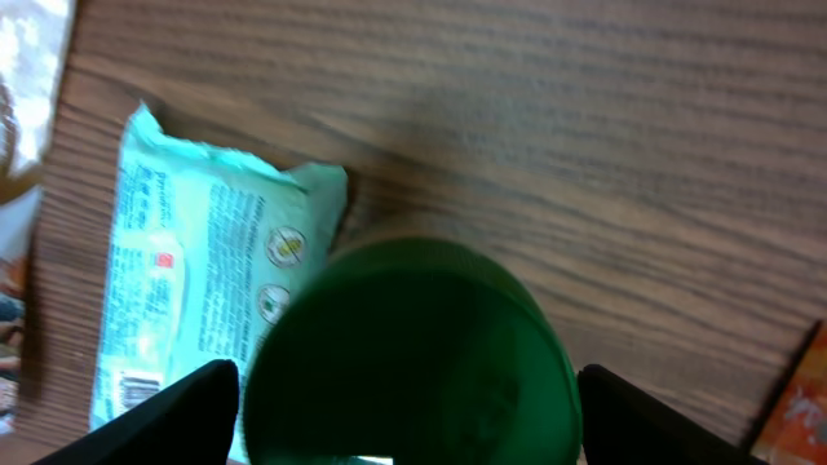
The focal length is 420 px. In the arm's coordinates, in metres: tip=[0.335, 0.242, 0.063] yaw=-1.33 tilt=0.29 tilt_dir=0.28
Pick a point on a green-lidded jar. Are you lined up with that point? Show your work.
Green-lidded jar: at (411, 372)
Where the gripper would land: (409, 384)
Error right in the picture ≈ 0.001 m
Error up in the picture ≈ 0.011 m
Picture right, in the arm's axes = (cos(yaw), sin(yaw)) = (cos(-1.33), sin(-1.33)) = (0.238, -0.971)
Picture up, in the arm's axes = (-sin(yaw), cos(yaw)) = (0.971, 0.238)
Move = error right × picture right + error up × picture up = 0.001 × (0.238, -0.971) + 0.011 × (0.971, 0.238) = (0.011, 0.002) m
Goal = tip + move = (0.335, 0.242) + (0.011, 0.002) = (0.346, 0.244) m
Length of the move = √(0.011² + 0.002²) = 0.011 m
Lined up (within 0.02 m)? 0.011 < 0.02, so yes
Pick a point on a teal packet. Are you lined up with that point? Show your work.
Teal packet: at (225, 221)
Where the gripper would land: (409, 384)
Error right in the picture ≈ -0.060 m
Error up in the picture ≈ 0.032 m
Picture right, in the arm's axes = (cos(yaw), sin(yaw)) = (cos(-1.33), sin(-1.33)) = (0.238, -0.971)
Picture up, in the arm's axes = (-sin(yaw), cos(yaw)) = (0.971, 0.238)
Move = error right × picture right + error up × picture up = -0.060 × (0.238, -0.971) + 0.032 × (0.971, 0.238) = (0.017, 0.066) m
Goal = tip + move = (0.335, 0.242) + (0.017, 0.066) = (0.352, 0.308) m
Length of the move = √(0.017² + 0.066²) = 0.068 m
Lined up (within 0.02 m)? 0.068 ≥ 0.02, so no
